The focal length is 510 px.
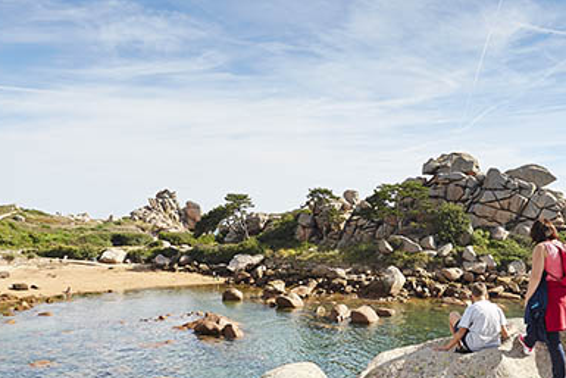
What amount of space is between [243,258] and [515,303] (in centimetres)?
2626

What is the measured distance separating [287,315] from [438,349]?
68.2 ft

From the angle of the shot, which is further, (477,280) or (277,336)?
(477,280)

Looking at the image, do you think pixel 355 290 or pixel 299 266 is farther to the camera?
pixel 299 266

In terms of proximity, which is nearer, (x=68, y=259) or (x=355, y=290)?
(x=355, y=290)

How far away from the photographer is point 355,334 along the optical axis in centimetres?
2405

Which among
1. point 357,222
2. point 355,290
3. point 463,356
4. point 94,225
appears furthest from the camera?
point 94,225

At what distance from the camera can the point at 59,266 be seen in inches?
1930

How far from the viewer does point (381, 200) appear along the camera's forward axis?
50.4m

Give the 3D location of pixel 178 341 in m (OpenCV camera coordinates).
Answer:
(-4.28, 6.70, 22.69)

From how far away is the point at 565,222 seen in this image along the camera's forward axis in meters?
45.7

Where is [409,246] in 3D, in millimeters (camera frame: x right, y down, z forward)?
(11585, 5316, 44387)

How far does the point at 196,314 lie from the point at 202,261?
24472 mm

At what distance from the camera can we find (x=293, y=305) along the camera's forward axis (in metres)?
30.8

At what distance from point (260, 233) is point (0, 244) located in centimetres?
2595

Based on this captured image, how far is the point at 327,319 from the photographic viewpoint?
27632 mm

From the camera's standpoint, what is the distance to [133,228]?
79.8 metres

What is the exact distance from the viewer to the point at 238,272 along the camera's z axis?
1780 inches

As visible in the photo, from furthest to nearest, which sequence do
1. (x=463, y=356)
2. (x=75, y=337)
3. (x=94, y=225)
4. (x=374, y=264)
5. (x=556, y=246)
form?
(x=94, y=225)
(x=374, y=264)
(x=75, y=337)
(x=463, y=356)
(x=556, y=246)

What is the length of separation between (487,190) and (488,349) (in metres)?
45.4

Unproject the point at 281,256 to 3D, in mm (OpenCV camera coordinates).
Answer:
(209, 6744, 49596)

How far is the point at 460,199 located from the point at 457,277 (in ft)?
49.5

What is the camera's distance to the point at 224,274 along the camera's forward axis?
48125 mm
